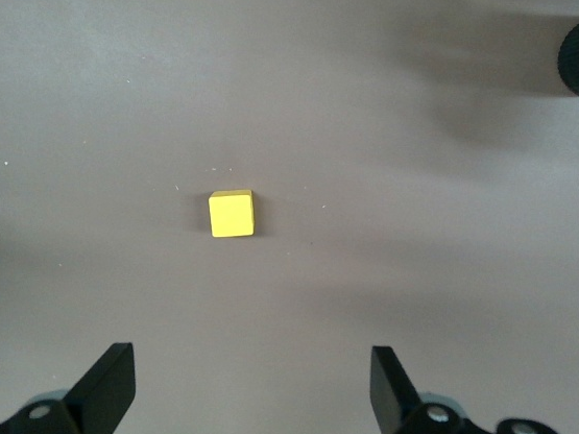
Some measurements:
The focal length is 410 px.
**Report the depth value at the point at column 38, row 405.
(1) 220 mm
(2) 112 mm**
2

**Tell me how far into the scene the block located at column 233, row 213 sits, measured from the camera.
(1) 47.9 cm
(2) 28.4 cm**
1

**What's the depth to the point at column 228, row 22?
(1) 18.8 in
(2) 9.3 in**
1

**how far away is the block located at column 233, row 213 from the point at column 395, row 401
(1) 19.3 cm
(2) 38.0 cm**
2

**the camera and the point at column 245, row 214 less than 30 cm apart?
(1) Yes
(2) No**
2

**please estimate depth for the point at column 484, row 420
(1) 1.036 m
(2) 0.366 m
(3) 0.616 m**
3

